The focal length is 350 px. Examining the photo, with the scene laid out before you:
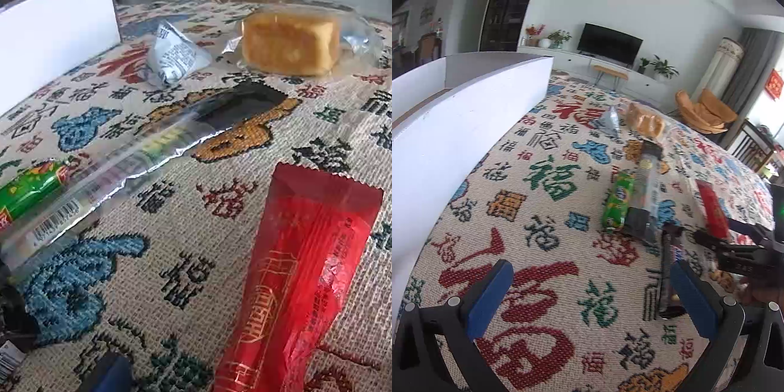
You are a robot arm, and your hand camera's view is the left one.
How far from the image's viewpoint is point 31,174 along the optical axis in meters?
0.177

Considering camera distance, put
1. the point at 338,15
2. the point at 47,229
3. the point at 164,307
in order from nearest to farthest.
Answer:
the point at 164,307 < the point at 47,229 < the point at 338,15

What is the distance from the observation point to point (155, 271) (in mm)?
141

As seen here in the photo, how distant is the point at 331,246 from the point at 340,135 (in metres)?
0.111

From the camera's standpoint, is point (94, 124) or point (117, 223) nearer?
point (117, 223)

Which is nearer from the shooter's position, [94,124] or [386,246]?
[386,246]

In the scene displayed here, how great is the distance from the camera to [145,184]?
184 mm

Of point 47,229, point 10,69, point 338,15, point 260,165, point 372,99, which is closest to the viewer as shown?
point 47,229

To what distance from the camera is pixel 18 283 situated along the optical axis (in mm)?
146

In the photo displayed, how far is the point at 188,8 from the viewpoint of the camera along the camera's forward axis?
0.505m

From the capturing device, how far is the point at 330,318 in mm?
92

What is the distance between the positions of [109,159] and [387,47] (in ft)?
0.982

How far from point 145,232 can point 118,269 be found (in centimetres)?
2.2

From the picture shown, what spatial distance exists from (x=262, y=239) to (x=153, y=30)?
0.406 m

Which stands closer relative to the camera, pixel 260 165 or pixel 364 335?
pixel 364 335

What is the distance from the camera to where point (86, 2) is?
339 millimetres

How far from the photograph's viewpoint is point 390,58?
28.0cm

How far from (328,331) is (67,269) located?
0.115 m

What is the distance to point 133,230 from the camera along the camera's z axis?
16.1cm

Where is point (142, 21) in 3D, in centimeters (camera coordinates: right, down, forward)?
(-9.2, -26.8, 48.5)

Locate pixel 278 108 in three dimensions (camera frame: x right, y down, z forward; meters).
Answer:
(0.052, -0.058, 0.221)

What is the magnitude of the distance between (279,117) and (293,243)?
13.0 cm

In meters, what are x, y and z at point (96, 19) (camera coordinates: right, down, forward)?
(-0.122, -0.207, 0.360)
